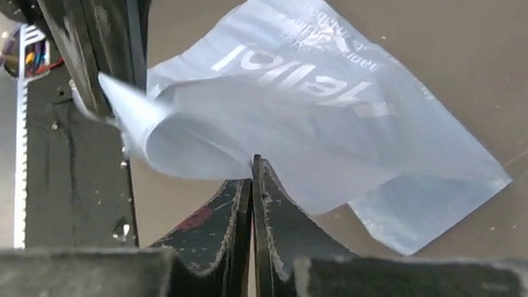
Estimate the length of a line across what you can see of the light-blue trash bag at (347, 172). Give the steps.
Real size ≈ 30.6 cm
Endpoints: (192, 47), (431, 241)
Apparent size = √((431 − 192)² + (241 − 47)²) = 308 px
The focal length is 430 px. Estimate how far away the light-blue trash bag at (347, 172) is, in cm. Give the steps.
Distance from the camera = focal length × real size ÷ apparent size = 430 × 30.6 ÷ 308 = 42.7 cm
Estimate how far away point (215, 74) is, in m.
0.457
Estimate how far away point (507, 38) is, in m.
0.406
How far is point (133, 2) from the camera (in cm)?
10.3
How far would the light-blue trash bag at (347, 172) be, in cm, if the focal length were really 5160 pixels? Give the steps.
Distance from the camera = focal length × real size ÷ apparent size = 5160 × 30.6 ÷ 308 = 512.6 cm
